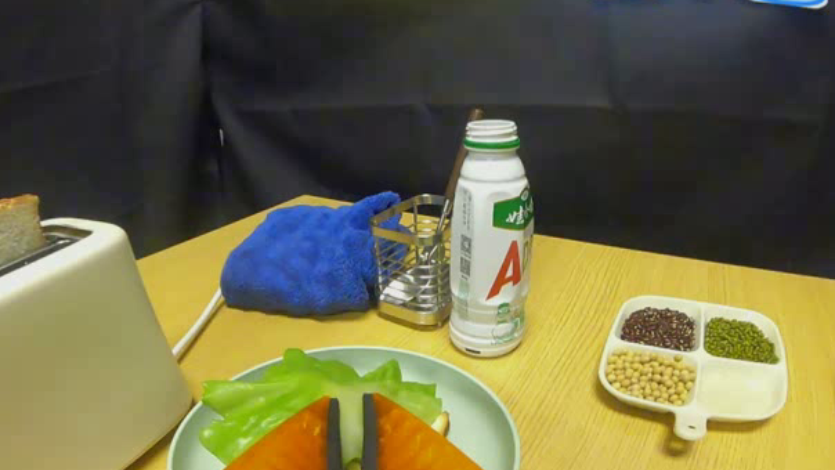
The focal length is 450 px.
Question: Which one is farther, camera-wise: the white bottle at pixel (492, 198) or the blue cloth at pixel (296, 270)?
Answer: blue cloth

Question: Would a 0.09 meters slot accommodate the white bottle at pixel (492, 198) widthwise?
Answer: Yes

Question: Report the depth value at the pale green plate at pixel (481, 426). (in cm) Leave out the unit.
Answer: 24.7

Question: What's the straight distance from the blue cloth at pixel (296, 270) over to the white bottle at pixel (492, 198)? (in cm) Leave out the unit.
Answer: 21.9

